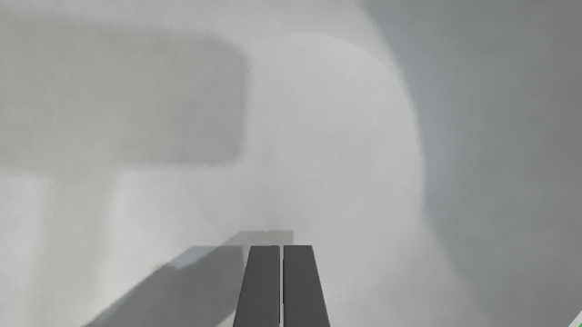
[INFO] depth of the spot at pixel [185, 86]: 11.2 cm
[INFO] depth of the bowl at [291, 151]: 12.2 cm
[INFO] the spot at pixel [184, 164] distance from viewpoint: 12.1 cm
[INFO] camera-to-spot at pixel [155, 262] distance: 12.4 cm
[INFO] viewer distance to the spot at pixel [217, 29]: 10.7 cm
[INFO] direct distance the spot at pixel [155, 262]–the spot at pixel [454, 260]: 10.0 cm
